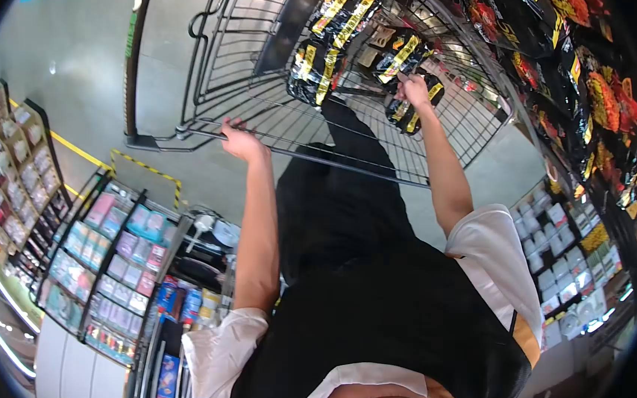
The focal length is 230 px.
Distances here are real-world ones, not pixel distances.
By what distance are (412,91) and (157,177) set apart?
6.415ft

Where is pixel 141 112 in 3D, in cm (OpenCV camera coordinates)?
(-149.4, -71.7, 141.6)

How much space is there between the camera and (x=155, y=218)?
1707mm

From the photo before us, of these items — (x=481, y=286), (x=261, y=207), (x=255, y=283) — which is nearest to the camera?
(x=481, y=286)

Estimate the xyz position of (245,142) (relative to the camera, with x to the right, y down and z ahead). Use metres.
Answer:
(-0.141, -0.108, 0.419)

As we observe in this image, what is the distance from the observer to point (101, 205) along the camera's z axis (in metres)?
1.395

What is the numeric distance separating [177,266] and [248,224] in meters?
2.194

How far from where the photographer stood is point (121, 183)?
5.343 ft

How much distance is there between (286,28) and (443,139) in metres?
0.458

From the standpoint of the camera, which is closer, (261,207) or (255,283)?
(255,283)

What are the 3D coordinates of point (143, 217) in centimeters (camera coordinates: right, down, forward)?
(-157.6, 18.9, 163.4)

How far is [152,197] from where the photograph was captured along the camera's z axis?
69.93 inches

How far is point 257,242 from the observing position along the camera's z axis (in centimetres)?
37.0

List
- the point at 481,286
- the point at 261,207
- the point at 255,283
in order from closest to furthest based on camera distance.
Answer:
1. the point at 481,286
2. the point at 255,283
3. the point at 261,207

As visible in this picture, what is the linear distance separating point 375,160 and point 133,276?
185.0 cm

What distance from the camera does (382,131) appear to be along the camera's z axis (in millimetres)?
1259

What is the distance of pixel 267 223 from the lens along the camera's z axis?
38.8 centimetres

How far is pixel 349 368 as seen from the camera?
162 mm

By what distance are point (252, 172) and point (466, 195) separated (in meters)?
0.398

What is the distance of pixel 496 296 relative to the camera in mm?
161

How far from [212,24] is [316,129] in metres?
1.281

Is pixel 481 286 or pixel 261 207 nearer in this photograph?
pixel 481 286
